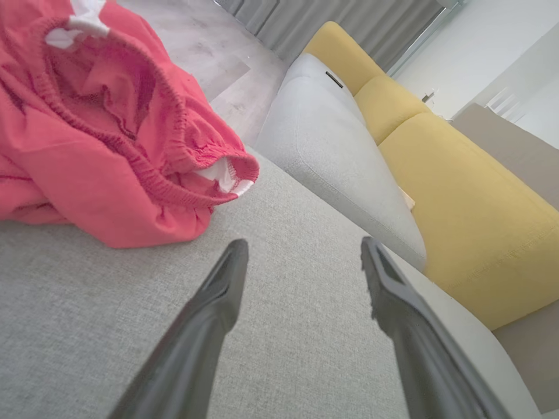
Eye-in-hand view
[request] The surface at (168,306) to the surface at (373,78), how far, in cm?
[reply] 284.9
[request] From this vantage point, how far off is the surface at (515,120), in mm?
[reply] 1659
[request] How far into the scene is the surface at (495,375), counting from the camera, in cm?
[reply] 44.0
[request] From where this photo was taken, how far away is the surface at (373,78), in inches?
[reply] 101.2
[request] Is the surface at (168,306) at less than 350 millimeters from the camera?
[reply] yes
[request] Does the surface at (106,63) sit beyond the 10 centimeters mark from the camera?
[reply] yes
